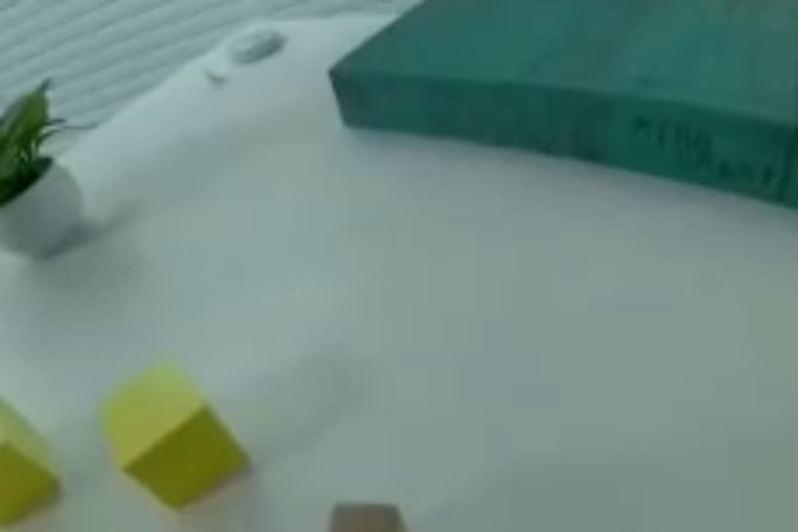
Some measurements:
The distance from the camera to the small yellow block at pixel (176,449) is 14.4 cm.
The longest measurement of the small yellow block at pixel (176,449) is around 4.1 cm.
